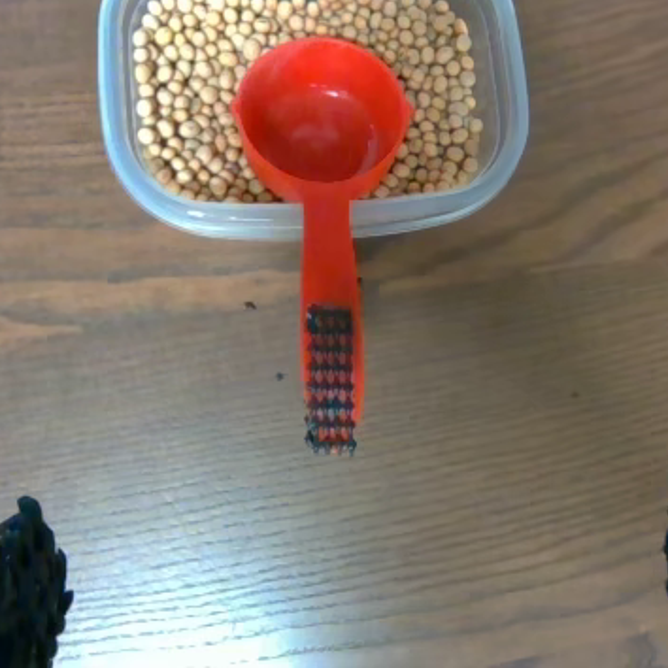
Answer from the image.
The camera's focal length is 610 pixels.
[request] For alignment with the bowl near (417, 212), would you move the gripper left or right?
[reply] Right.
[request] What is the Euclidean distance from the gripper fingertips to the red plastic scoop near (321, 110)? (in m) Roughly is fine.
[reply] ~0.19m.
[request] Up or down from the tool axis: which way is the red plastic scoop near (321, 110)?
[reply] Up.
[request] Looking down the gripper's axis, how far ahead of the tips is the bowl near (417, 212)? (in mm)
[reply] ~152mm.
